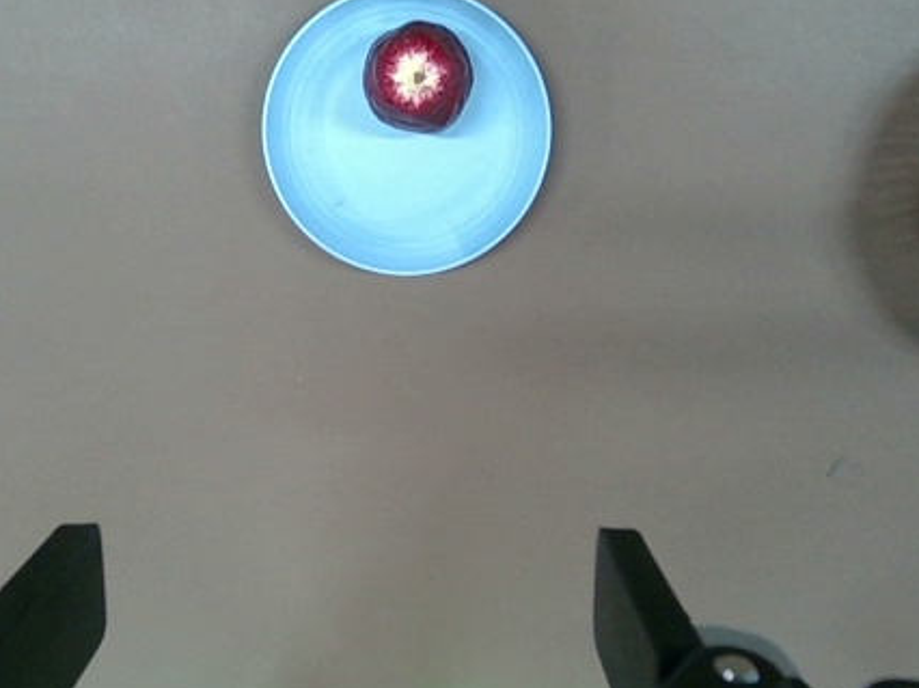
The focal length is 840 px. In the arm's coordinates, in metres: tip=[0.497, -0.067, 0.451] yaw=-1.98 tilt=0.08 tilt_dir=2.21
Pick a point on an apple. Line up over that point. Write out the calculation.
Apple: at (417, 76)
Where the gripper would land: (411, 252)
Gap right in the image ≈ 0.007 m
Gap up in the image ≈ 0.120 m
Image right, in the arm's axes = (cos(yaw), sin(yaw)) = (cos(-1.98), sin(-1.98)) = (-0.398, -0.917)
Image up, in the arm's axes = (-sin(yaw), cos(yaw)) = (0.917, -0.398)
Move = gap right * image right + gap up * image up = 0.007 * (-0.398, -0.917) + 0.120 * (0.917, -0.398) = (0.107, -0.054) m
Goal = tip + move = (0.497, -0.067) + (0.107, -0.054) = (0.604, -0.121) m
Distance to move = sqrt(0.107^2 + (-0.054)^2) = 0.120 m
Lined up to begin with (within 0.02 m)? 0.120 >= 0.02, so no
